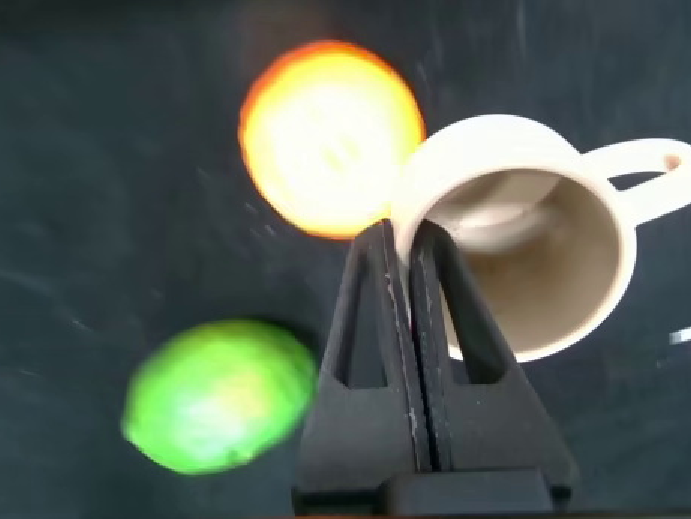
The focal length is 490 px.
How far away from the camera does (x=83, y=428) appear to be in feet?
0.825

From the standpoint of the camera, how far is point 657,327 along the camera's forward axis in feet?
0.948

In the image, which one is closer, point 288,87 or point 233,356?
point 288,87

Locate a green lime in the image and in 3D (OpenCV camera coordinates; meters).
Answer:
(219,393), at (-0.050, 0.053, 0.194)

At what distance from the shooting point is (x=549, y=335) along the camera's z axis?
11.3cm

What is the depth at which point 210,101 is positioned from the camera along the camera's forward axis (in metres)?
0.216

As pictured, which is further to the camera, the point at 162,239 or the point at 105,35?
the point at 162,239

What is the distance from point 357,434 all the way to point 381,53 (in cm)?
19.3

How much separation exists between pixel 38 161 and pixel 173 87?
6.7 centimetres

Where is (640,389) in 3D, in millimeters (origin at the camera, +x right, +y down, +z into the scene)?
(187, 82, 300)

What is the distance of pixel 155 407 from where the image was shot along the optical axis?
19.7 centimetres

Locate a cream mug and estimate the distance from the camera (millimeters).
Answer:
(532,231), 129 millimeters

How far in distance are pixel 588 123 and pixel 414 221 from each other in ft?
0.641

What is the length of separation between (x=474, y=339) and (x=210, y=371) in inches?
5.57

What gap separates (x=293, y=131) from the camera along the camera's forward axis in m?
0.176

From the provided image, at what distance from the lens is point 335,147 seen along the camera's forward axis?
177mm

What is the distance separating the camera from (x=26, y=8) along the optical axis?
0.196m

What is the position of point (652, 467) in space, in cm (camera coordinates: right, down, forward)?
(20.7, 14.0, 32.0)

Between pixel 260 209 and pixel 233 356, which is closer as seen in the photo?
pixel 233 356
